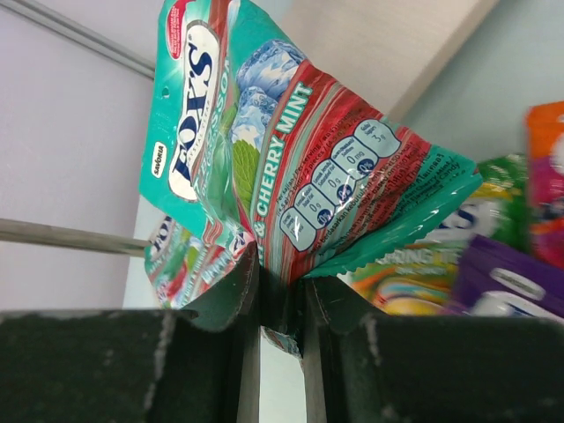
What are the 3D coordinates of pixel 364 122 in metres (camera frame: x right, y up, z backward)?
(0.023, 0.027, -0.100)

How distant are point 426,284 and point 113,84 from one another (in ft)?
2.438

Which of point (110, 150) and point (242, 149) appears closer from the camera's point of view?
point (242, 149)

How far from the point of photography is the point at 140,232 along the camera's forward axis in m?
0.657

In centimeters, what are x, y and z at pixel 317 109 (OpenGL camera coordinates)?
(1.0, 3.1, -10.4)

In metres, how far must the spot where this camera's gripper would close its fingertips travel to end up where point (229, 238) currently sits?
0.030

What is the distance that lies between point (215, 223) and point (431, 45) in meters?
0.194

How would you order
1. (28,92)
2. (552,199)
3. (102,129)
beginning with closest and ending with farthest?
(552,199), (28,92), (102,129)

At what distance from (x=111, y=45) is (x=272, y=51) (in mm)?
740

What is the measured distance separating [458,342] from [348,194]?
0.068 metres

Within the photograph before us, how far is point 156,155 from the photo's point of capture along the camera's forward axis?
0.214 m

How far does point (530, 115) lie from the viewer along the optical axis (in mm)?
213

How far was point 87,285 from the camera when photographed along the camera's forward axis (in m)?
0.655

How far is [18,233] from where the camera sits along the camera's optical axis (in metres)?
0.365

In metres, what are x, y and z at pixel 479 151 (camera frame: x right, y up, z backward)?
(0.147, 0.047, -0.260)

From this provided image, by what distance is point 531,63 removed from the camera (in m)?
0.247

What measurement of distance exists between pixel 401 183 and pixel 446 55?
190 mm

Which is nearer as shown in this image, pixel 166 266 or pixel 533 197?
pixel 533 197

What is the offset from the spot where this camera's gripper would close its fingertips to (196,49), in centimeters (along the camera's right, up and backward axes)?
(-4.2, 9.6, -1.6)

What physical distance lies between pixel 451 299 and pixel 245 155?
0.543 feet

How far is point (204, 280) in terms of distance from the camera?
1.039 feet

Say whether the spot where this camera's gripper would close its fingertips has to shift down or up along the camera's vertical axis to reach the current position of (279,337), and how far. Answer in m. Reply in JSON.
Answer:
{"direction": "down", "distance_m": 0.025}

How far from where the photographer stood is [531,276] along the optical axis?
19.0cm

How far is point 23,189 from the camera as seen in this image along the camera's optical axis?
60.0 cm

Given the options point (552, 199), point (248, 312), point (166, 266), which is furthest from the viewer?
point (166, 266)

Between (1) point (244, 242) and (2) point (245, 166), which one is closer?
(2) point (245, 166)

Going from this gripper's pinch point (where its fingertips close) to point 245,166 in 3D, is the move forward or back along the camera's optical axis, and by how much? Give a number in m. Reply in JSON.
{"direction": "back", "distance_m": 0.033}
